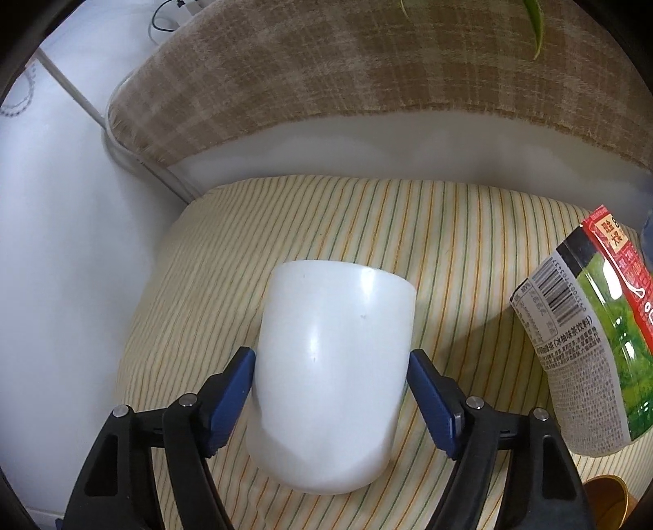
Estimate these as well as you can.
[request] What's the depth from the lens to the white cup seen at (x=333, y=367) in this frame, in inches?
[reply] 3.4 inches.
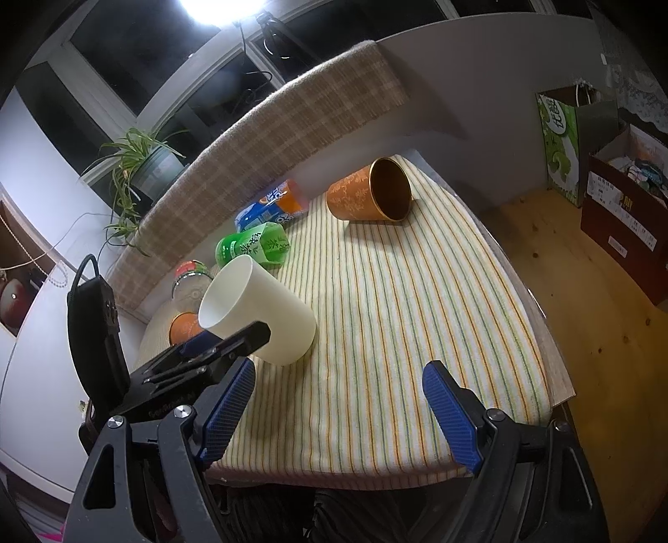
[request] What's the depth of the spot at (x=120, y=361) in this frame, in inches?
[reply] 5.2 inches.
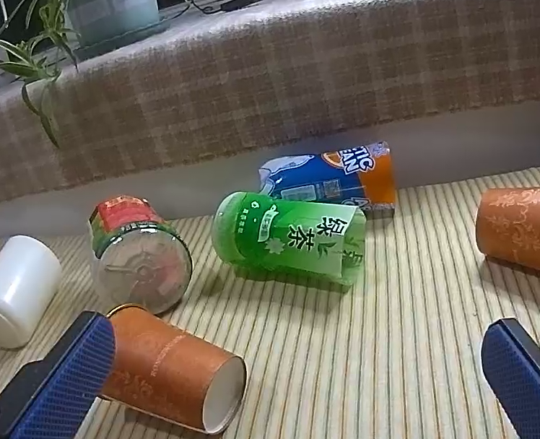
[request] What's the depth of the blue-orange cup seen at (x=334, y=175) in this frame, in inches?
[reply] 15.7 inches.
